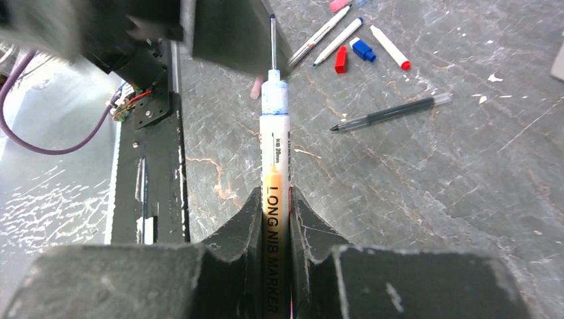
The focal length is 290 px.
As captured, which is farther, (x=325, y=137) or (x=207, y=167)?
(x=207, y=167)

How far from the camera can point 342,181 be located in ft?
0.930

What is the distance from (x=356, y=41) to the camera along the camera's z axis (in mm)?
340

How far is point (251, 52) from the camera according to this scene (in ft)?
0.420

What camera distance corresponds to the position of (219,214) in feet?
1.068

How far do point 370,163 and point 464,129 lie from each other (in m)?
0.087

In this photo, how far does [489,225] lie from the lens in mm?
220

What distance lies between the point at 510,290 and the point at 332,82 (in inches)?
13.07

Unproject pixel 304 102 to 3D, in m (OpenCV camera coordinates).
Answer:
(0.029, -0.071, 0.348)

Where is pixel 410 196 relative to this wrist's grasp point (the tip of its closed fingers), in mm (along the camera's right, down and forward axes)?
(116, 15, 103)

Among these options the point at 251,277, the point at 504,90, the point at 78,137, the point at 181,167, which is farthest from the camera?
the point at 78,137

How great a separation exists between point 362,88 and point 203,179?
218 mm

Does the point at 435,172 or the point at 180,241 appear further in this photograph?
the point at 180,241

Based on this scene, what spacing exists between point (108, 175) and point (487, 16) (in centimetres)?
52.6

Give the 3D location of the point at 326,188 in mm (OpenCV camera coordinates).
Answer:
(46, 28, 287)

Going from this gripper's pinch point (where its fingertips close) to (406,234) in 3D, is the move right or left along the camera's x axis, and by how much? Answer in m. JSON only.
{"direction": "right", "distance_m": 0.107}

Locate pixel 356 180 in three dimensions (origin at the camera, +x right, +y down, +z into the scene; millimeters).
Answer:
(74, 19, 279)

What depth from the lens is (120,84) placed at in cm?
54.6

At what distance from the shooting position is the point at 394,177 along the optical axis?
265 millimetres

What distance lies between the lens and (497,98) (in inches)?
10.18

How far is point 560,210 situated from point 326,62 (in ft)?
0.867

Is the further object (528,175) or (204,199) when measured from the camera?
(204,199)

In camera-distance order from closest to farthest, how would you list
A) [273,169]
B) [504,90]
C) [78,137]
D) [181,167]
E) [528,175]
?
[273,169] → [528,175] → [504,90] → [181,167] → [78,137]

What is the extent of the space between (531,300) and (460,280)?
233 millimetres

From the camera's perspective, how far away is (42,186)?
1.630 ft

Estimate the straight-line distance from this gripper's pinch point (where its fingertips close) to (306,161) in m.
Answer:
0.164

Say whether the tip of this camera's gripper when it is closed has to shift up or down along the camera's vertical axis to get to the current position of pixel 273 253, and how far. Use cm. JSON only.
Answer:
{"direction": "down", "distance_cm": 1.8}
